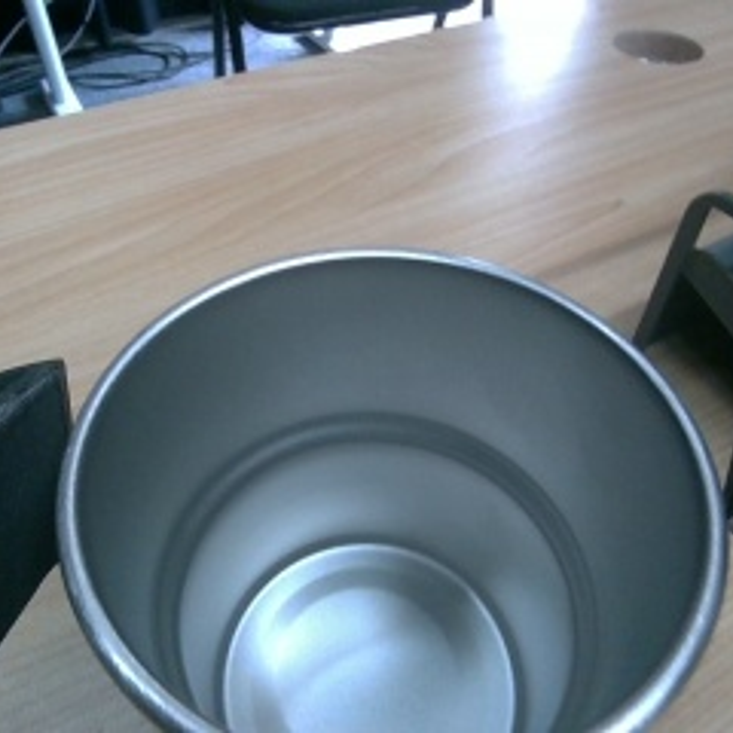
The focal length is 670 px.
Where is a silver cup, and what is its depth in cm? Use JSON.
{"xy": [389, 517], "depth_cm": 12.7}
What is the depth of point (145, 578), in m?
0.091
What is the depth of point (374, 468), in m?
0.130
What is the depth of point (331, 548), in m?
0.131
